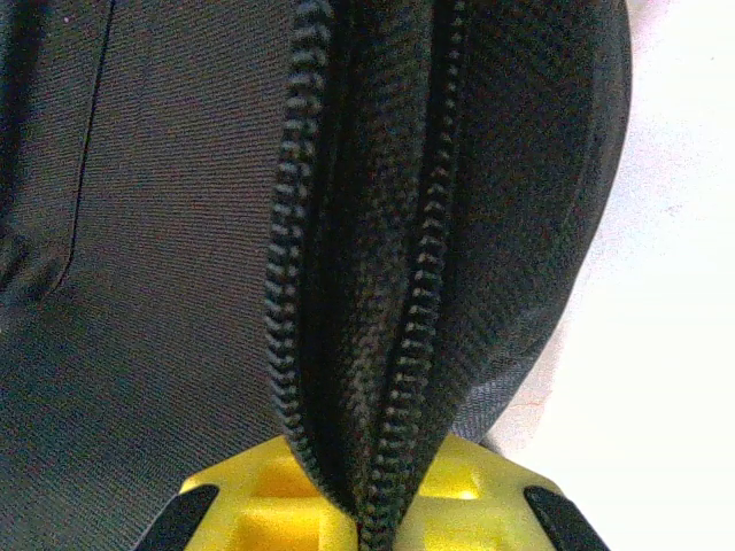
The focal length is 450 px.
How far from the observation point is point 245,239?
0.16m

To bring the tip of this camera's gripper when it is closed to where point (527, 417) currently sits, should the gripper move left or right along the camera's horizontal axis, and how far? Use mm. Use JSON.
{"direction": "right", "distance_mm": 52}

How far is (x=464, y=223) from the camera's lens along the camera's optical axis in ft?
0.21

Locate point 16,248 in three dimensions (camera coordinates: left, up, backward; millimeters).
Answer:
(170, 13, -217)

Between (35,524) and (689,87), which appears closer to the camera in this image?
(689,87)

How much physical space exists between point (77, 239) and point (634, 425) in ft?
0.75

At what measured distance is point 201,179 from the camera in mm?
164

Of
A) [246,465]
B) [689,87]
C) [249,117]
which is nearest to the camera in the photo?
[246,465]

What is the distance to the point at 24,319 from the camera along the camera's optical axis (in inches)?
8.41

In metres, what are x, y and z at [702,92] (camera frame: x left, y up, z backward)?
(-0.081, 0.044, -0.108)

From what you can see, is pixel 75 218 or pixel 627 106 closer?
pixel 627 106

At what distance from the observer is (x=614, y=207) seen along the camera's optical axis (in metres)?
0.12

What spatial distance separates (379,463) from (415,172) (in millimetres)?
37

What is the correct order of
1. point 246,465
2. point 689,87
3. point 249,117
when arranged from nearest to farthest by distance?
1. point 246,465
2. point 689,87
3. point 249,117

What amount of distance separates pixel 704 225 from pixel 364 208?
102 mm

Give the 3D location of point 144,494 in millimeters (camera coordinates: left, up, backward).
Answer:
(73, -73, -148)

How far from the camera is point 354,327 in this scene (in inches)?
2.39

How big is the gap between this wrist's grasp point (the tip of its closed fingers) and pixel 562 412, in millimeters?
77

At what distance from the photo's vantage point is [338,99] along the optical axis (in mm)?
52

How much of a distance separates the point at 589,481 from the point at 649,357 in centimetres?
4.6

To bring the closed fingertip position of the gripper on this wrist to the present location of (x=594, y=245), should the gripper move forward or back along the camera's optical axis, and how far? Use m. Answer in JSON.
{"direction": "forward", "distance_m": 0.033}

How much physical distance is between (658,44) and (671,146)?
0.03 m

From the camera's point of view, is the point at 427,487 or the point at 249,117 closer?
the point at 427,487

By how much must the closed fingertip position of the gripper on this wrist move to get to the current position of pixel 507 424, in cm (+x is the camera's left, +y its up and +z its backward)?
(-4.6, -1.7, -5.8)

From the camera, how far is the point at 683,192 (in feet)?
0.37

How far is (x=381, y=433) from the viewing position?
2.27 inches

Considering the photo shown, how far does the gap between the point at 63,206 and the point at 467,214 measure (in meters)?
0.20
